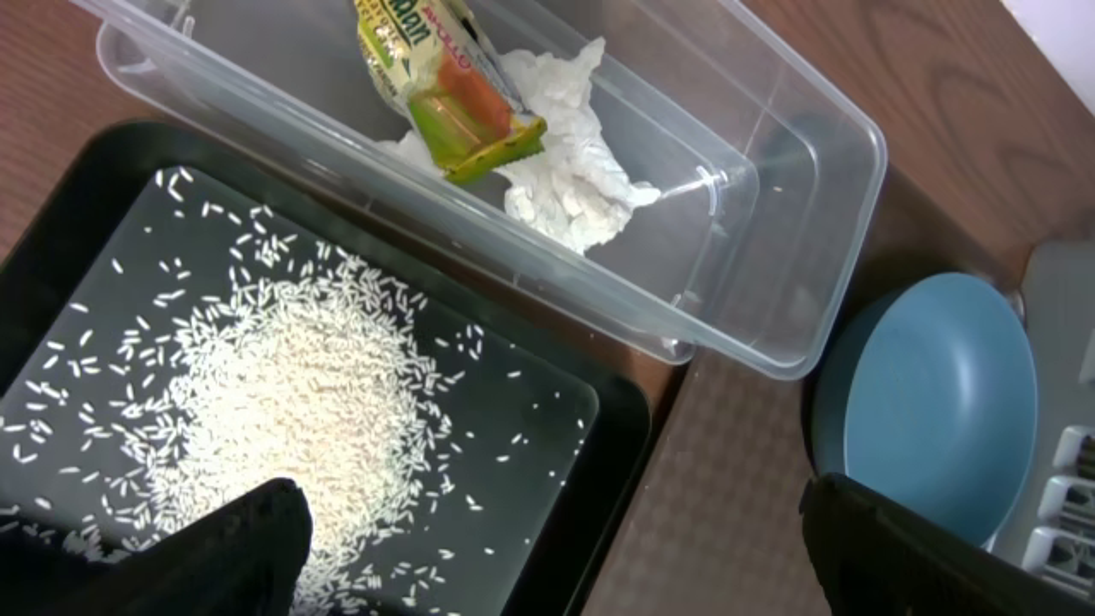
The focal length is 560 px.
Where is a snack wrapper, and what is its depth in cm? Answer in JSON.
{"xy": [428, 50], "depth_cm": 22.3}
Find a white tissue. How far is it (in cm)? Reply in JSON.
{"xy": [575, 197], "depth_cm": 27.7}
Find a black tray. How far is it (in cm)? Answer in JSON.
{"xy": [553, 563], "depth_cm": 31.2}
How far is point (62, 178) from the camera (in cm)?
22.7
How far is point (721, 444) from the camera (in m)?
0.36
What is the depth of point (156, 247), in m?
0.24
